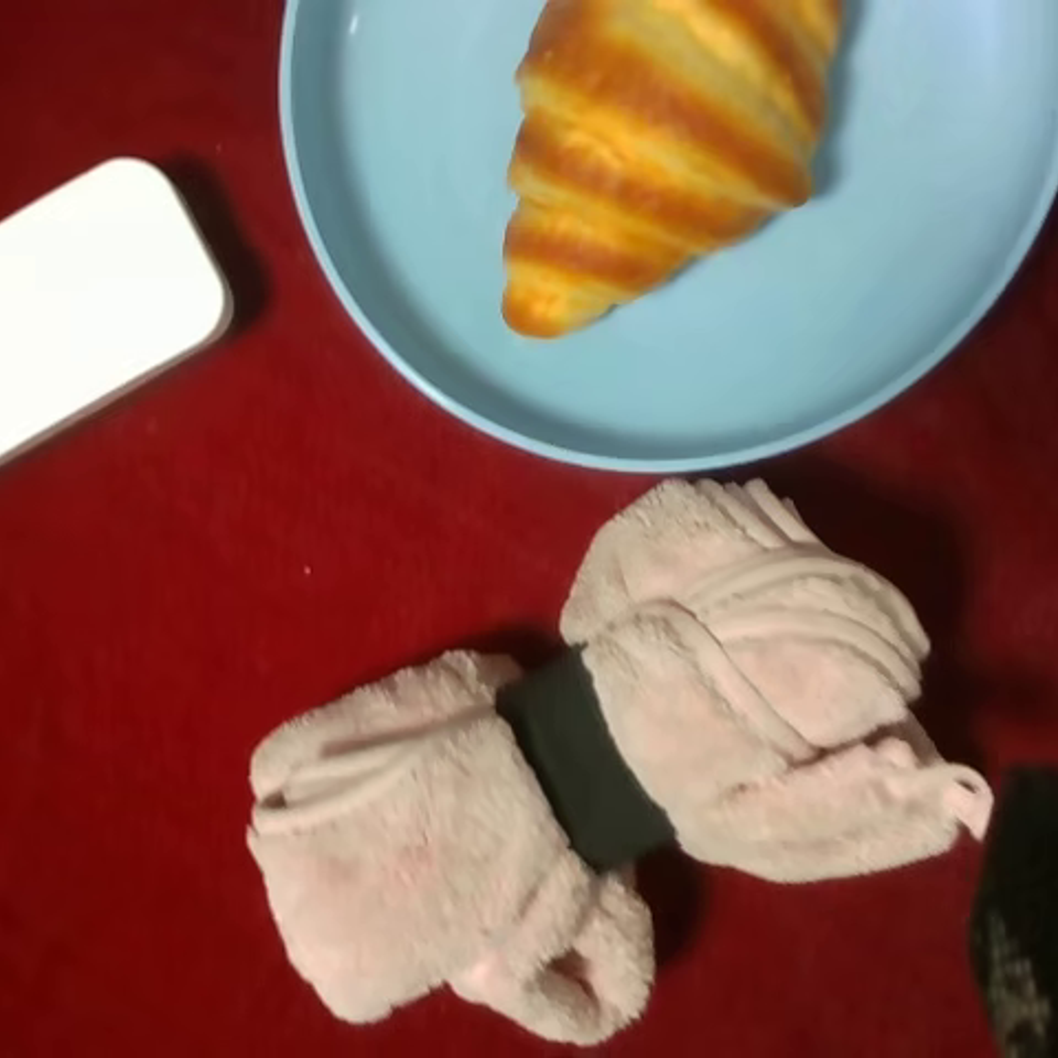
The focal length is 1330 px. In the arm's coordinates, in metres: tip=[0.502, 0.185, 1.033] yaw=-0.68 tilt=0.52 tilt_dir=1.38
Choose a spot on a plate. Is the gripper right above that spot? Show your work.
Plate: pixel (814, 320)
Where the gripper would land: (626, 695)
Gap right in the image ≈ 0.051 m
Gap up in the image ≈ 0.104 m
Image right, in the arm's axes = (cos(yaw), sin(yaw)) = (cos(-0.68), sin(-0.68)) = (0.778, -0.629)
Image up, in the arm's axes = (-sin(yaw), cos(yaw)) = (0.629, 0.778)
Move = gap right × image right + gap up × image up = 0.051 × (0.778, -0.629) + 0.104 × (0.629, 0.778) = (0.105, 0.049) m
Goal = tip + move = (0.502, 0.185) + (0.105, 0.049) = (0.607, 0.234) m
Distance to move = √(0.105² + 0.049²) = 0.116 m
Lined up (within 0.02 m)? 0.116 ≥ 0.02, so no
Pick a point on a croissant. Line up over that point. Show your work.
Croissant: pixel (671, 111)
Where the gripper would land: (626, 695)
Gap right in the image ≈ 0.015 m
Gap up in the image ≈ 0.146 m
Image right, in the arm's axes = (cos(yaw), sin(yaw)) = (cos(-0.68), sin(-0.68)) = (0.778, -0.629)
Image up, in the arm's axes = (-sin(yaw), cos(yaw)) = (0.629, 0.778)
Move = gap right × image right + gap up × image up = 0.015 × (0.778, -0.629) + 0.146 × (0.629, 0.778) = (0.104, 0.104) m
Goal = tip + move = (0.502, 0.185) + (0.104, 0.104) = (0.606, 0.289) m
Distance to move = √(0.104² + 0.104²) = 0.147 m
Lined up to begin with (within 0.02 m)? 0.147 ≥ 0.02, so no
